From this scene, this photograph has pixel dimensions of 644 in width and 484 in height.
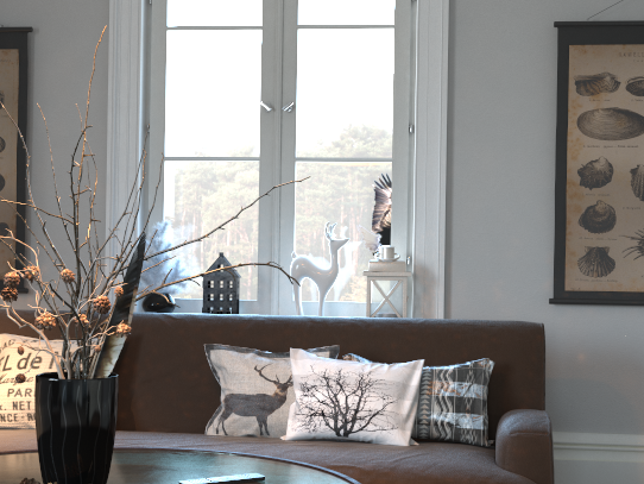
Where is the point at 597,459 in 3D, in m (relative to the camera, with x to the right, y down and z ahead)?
(1.10, 0.87, 4.15)

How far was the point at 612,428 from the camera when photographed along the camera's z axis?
4.18m

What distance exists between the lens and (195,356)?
382 centimetres

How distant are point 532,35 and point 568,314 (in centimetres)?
115

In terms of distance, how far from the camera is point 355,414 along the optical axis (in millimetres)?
3381

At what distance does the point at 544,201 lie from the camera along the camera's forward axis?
425 centimetres

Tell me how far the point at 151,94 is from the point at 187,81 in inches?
6.5

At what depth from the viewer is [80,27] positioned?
4587 mm

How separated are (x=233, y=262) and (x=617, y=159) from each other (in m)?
1.64

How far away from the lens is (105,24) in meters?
4.57

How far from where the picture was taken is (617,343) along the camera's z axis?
165 inches

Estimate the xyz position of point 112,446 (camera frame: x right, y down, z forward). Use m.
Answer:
(-0.46, 0.45, 2.35)

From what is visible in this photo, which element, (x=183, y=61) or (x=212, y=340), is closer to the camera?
(x=212, y=340)

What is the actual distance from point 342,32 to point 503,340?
1.55 metres

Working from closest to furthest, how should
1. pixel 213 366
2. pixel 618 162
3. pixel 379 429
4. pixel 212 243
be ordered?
1. pixel 379 429
2. pixel 213 366
3. pixel 618 162
4. pixel 212 243

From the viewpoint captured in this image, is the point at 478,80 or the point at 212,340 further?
the point at 478,80

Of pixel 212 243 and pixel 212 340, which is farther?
pixel 212 243

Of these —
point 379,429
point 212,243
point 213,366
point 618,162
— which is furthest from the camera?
point 212,243

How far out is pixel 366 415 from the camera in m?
3.38

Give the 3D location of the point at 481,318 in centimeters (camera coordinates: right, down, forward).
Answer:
(65, 31, 428)

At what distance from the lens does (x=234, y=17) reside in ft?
14.8

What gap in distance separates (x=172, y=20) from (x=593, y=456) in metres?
2.53

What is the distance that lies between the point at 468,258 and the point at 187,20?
1.57 metres
